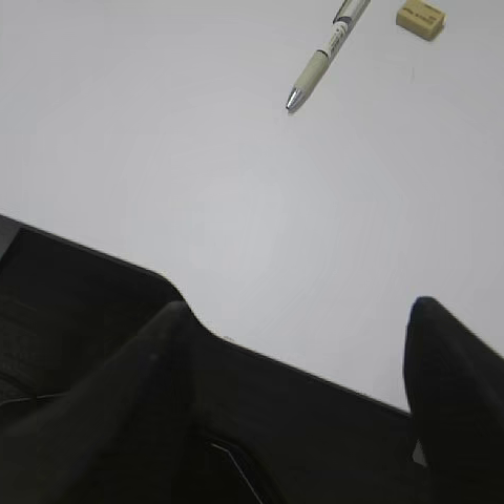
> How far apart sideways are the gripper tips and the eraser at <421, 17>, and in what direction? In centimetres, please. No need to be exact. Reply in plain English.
The side offset from the fingertips to the eraser at <421, 17> works out to 10 cm right.
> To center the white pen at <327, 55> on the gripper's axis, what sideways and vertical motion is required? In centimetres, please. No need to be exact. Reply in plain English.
The sideways and vertical offset from the gripper's axis to the white pen at <327, 55> is 2 cm right and 3 cm up.
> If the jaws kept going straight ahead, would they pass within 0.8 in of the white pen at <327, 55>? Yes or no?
no
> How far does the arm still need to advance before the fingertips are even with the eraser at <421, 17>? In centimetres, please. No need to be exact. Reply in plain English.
The eraser at <421, 17> lies ahead of the gripper tips, along the gripper axis, by 32 cm.
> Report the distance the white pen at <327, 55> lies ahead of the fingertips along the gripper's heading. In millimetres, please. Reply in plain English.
Only counting the approach direction, the white pen at <327, 55> is forward of the fingertip plane by 307 mm.
